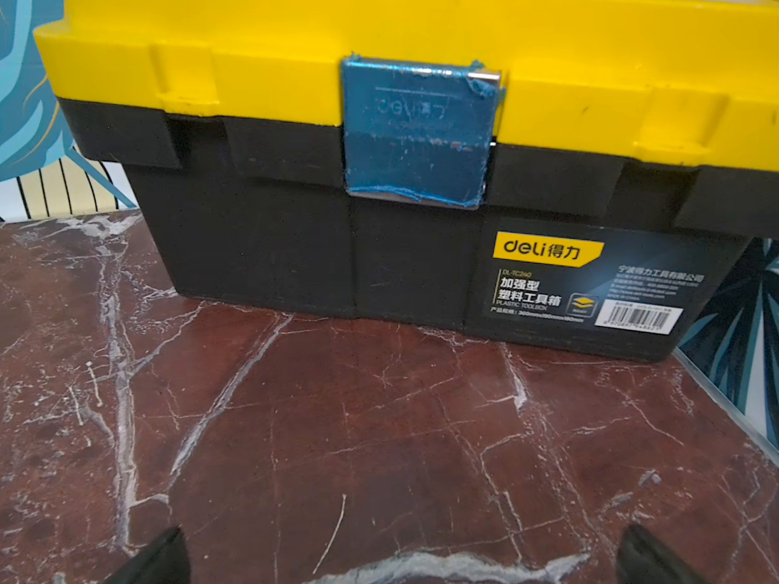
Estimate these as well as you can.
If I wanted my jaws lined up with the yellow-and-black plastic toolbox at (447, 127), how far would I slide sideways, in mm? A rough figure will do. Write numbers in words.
Right: nineteen millimetres
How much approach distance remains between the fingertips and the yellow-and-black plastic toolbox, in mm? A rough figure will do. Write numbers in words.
One hundred thirty-three millimetres
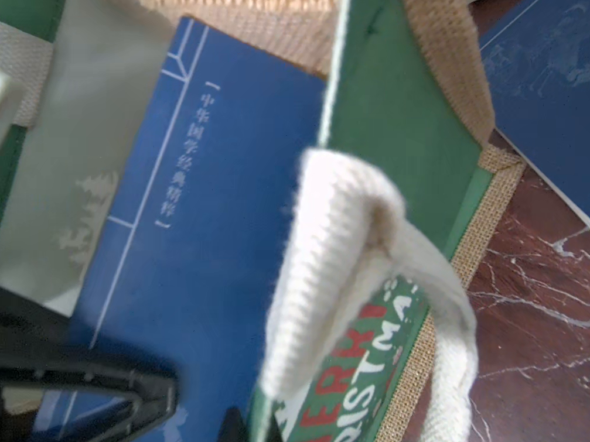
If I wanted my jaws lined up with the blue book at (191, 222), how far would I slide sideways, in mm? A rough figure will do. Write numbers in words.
Left: nineteen millimetres
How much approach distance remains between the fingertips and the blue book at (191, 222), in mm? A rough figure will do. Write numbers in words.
Fifty millimetres
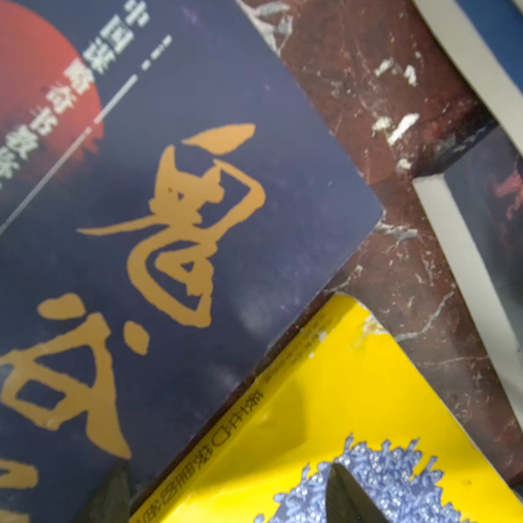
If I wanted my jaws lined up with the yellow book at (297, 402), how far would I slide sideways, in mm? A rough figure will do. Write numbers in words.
Right: twenty-one millimetres
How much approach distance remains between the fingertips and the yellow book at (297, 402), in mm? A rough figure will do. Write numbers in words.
Seventeen millimetres
